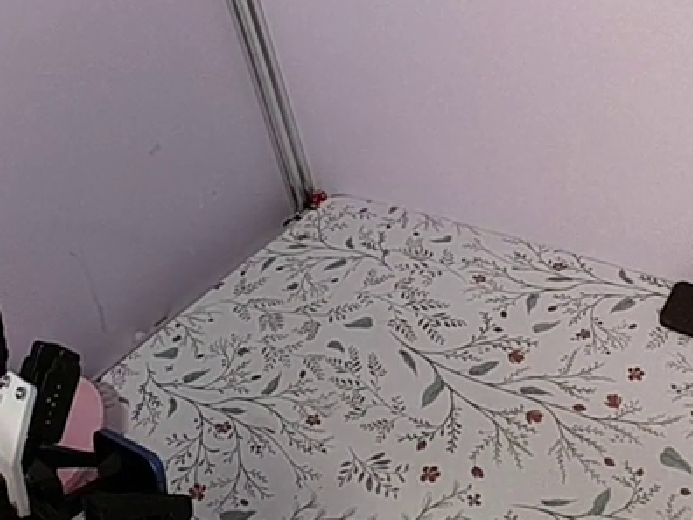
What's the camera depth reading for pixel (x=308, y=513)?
45.8 cm.
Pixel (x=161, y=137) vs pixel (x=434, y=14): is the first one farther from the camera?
Yes.
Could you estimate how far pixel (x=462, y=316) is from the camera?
I'd estimate 61.4 cm.
